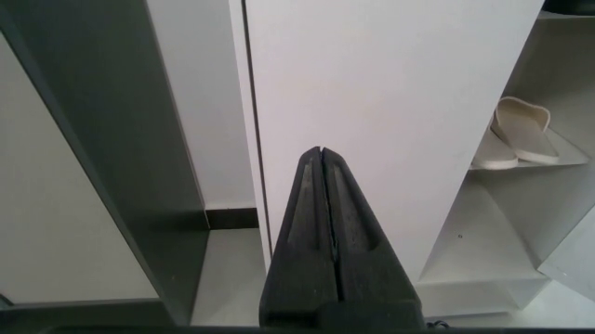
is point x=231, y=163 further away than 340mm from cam yes
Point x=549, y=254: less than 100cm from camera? yes
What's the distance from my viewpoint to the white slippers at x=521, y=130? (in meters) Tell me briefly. The white slippers at x=521, y=130 is at a depth of 0.476m.
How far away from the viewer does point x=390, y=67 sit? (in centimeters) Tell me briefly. Point x=390, y=67 lies at roughly 27.4cm from the camera.
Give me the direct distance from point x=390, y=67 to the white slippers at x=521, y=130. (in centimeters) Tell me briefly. Between point x=390, y=67 and the white slippers at x=521, y=130, the distance is 33.9cm.
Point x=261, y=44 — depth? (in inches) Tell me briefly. From where the picture was taken, point x=261, y=44 is about 10.0in away.
